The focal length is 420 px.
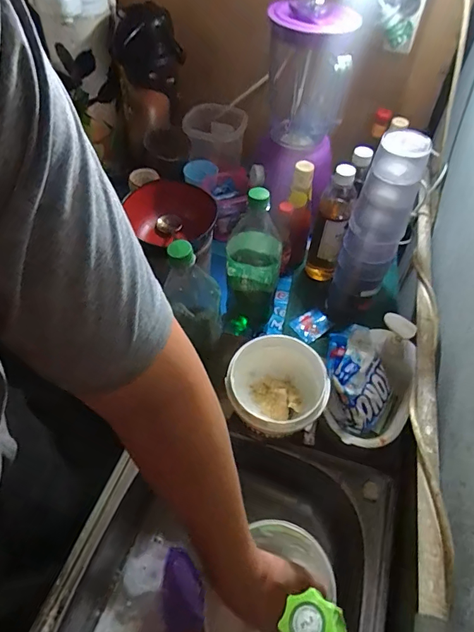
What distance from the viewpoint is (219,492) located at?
1.272 ft

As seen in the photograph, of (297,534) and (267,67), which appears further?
(267,67)

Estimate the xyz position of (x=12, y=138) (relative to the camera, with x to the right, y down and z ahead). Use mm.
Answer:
(-105, -83, 197)

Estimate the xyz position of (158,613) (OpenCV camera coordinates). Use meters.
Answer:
(-0.117, 0.442, 0.634)

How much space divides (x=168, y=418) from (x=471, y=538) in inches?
12.53

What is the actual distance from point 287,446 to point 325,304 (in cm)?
28.1

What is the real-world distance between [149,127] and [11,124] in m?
0.805

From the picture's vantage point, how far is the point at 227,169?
972 mm

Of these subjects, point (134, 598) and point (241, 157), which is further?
point (241, 157)

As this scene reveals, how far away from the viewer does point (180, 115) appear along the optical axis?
981 mm

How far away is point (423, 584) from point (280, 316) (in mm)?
489

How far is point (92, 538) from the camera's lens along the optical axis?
0.559m

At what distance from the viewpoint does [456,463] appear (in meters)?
0.473

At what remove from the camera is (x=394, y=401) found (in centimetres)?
64.1

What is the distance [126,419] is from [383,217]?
0.456m

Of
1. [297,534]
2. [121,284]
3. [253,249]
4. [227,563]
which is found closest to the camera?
[121,284]

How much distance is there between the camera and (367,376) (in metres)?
0.606

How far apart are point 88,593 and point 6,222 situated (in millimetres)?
639

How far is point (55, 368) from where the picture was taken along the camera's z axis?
28.2 centimetres

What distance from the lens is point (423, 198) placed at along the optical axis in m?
0.782

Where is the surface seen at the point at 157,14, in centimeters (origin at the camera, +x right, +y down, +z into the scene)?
(-15.5, -59.1, 81.8)

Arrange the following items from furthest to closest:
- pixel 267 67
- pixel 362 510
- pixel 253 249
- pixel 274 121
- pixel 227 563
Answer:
pixel 274 121 > pixel 267 67 > pixel 253 249 > pixel 362 510 > pixel 227 563

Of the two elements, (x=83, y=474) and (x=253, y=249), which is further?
(x=83, y=474)
